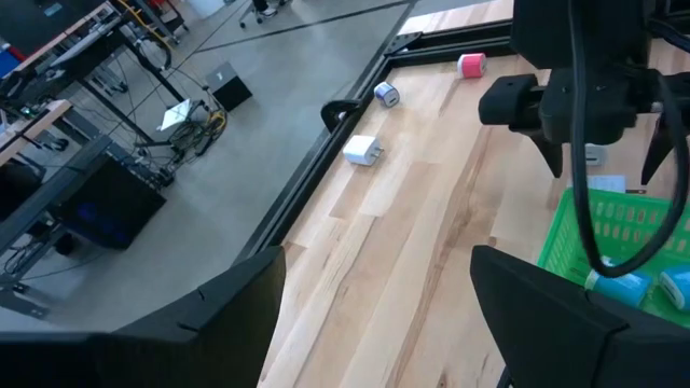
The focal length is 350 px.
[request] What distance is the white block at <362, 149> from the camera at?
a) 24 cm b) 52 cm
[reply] b
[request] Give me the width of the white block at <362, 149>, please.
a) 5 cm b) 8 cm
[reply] a
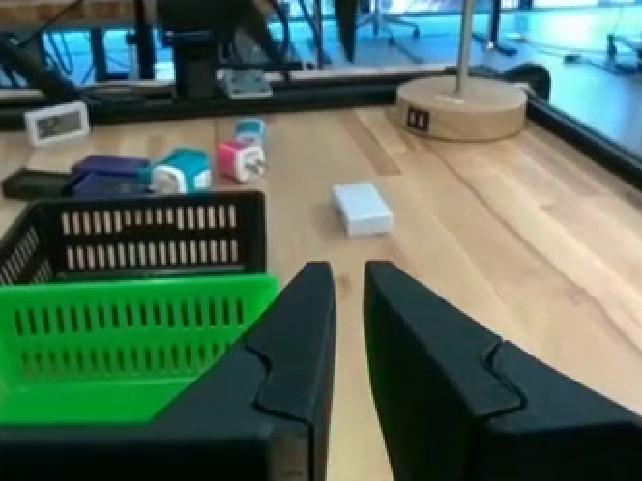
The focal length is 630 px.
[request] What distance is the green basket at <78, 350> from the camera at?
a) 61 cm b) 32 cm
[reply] b
